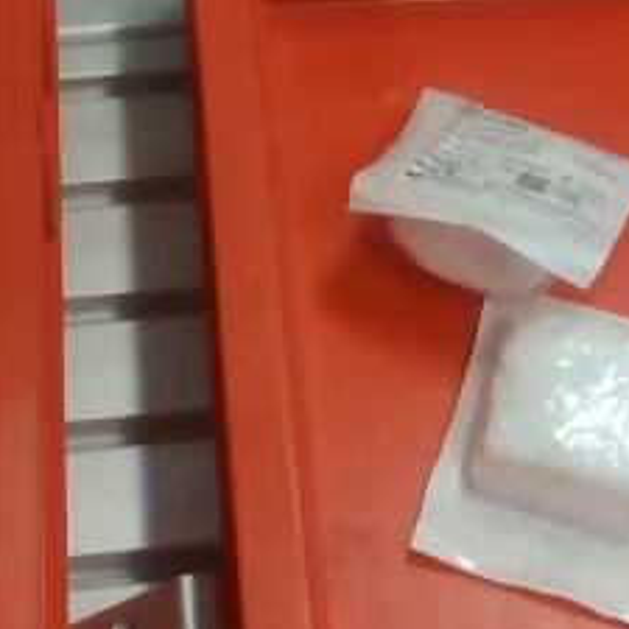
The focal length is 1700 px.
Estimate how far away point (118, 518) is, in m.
0.457
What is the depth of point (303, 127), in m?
0.521
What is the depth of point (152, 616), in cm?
41.0
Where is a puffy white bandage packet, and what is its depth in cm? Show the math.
Pixel: (493, 202)
Edges: (379, 160), (611, 248)
Span in the image = sqrt((611 - 379)**2 + (248 - 160)**2) = 248 px
Actual span ~ 6.8 cm
Depth = focal length * actual span / span in the image = 1700 * 6.8 / 248 = 46.6 cm
